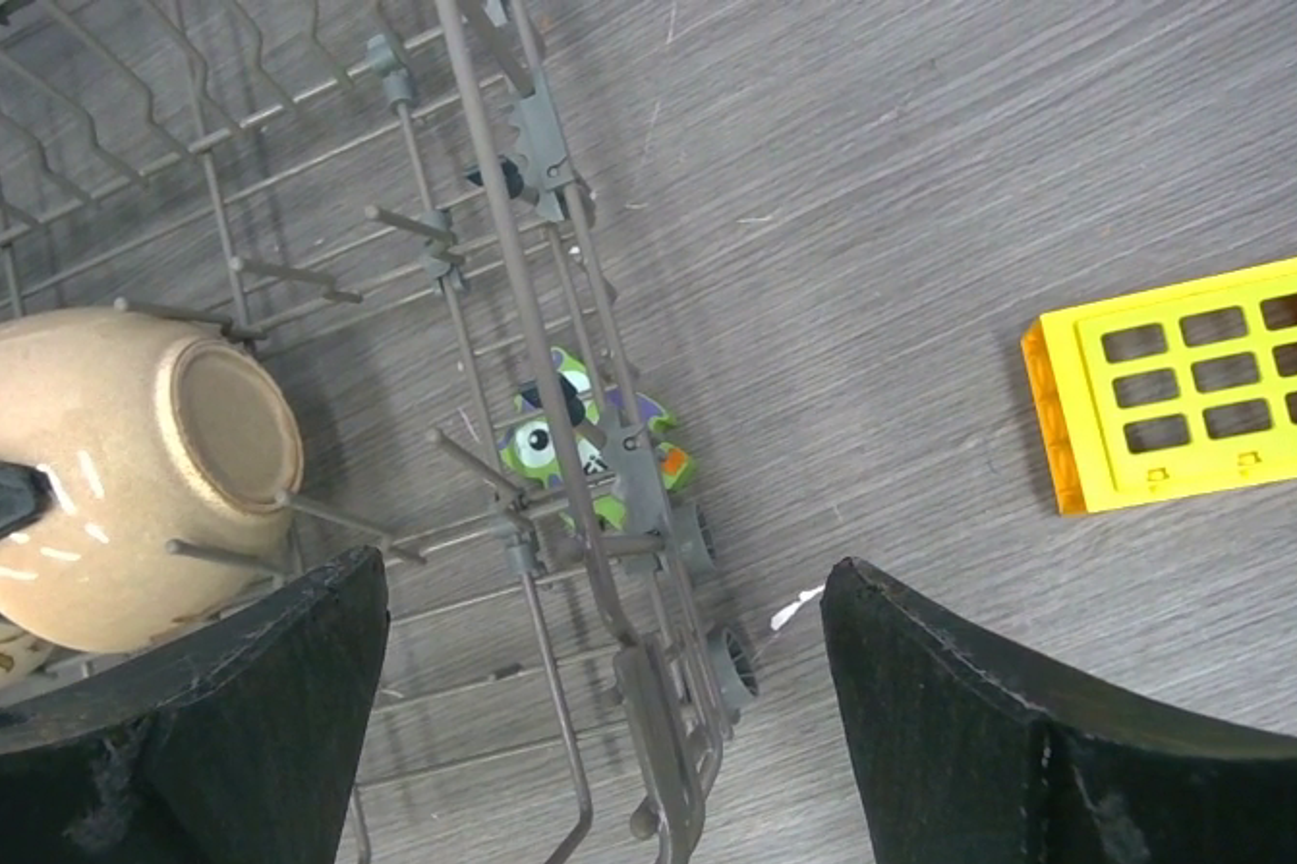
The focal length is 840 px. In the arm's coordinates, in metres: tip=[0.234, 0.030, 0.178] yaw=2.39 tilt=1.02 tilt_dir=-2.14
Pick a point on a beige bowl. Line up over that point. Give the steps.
Beige bowl: at (109, 397)
Going straight down, the gripper lands at: (735, 575)
Error right in the picture: about -0.157 m
Error up in the picture: about 0.049 m
Picture right, in the arm's axes = (cos(yaw), sin(yaw)) = (cos(2.39), sin(2.39)) = (-0.731, 0.683)
Picture up, in the arm's axes = (-sin(yaw), cos(yaw)) = (-0.683, -0.731)
Move = error right * picture right + error up * picture up = -0.157 * (-0.731, 0.683) + 0.049 * (-0.683, -0.731) = (0.081, -0.143) m
Target = tip + move = (0.234, 0.030) + (0.081, -0.143) = (0.315, -0.113) m
Distance to move = sqrt(0.081^2 + (-0.143)^2) = 0.164 m
Lined up to begin with (within 0.02 m)? 0.164 >= 0.02, so no
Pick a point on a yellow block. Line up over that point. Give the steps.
Yellow block: at (1241, 377)
Going straight down, the gripper lands at: (735, 575)
Error right in the picture: about 0.155 m
Error up in the picture: about 0.058 m
Picture right, in the arm's axes = (cos(yaw), sin(yaw)) = (cos(2.39), sin(2.39)) = (-0.731, 0.683)
Picture up, in the arm's axes = (-sin(yaw), cos(yaw)) = (-0.683, -0.731)
Move = error right * picture right + error up * picture up = 0.155 * (-0.731, 0.683) + 0.058 * (-0.683, -0.731) = (-0.153, 0.063) m
Target = tip + move = (0.234, 0.030) + (-0.153, 0.063) = (0.081, 0.093) m
Distance to move = sqrt((-0.153)^2 + 0.063^2) = 0.165 m
Lined up to begin with (within 0.02 m)? 0.165 >= 0.02, so no
